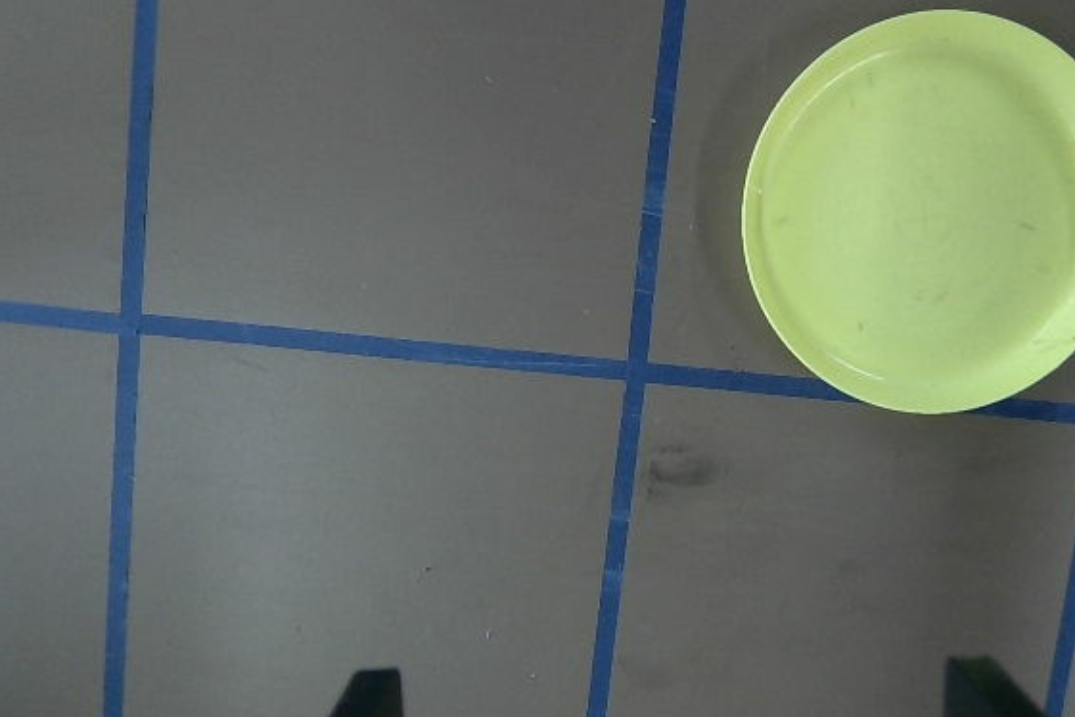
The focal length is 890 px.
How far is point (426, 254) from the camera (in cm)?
42.4
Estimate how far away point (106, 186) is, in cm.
41.6
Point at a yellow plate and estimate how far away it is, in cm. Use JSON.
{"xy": [941, 209], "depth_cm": 42.6}
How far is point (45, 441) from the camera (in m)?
0.430
